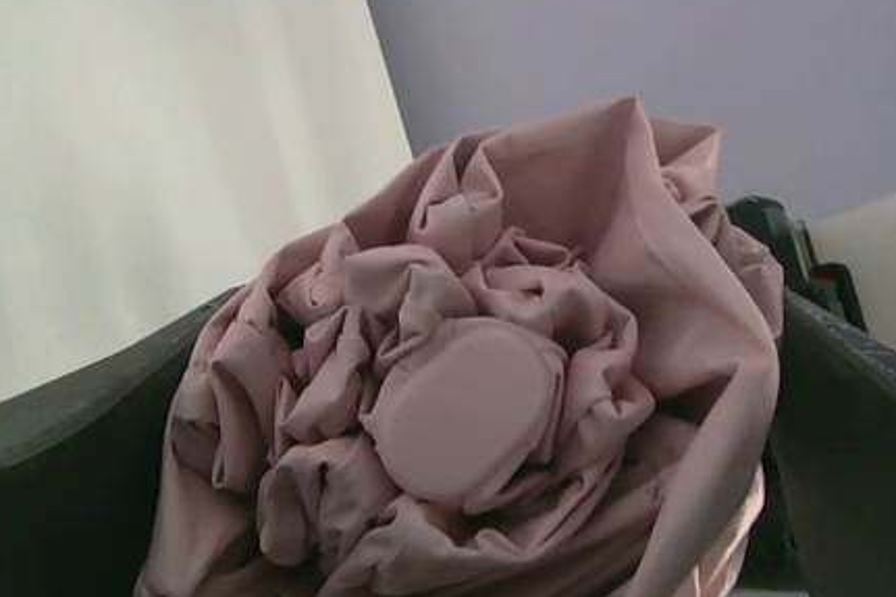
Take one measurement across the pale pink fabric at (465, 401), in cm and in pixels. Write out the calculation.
Actual span ≈ 7.6 cm
Endpoints: (175, 398), (771, 406)
Apparent span = √((771 - 175)² + (406 - 398)²) = 596 px
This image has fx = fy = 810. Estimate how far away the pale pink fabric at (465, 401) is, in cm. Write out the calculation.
Depth = focal length × actual span / apparent span = 810 × 7.6 / 596 = 10.3 cm
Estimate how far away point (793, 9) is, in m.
0.787
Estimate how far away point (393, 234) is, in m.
0.118
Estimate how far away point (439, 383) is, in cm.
10.2
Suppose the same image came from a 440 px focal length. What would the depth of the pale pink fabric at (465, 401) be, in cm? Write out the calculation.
Depth = focal length × actual span / apparent span = 440 × 7.6 / 596 = 5.6 cm
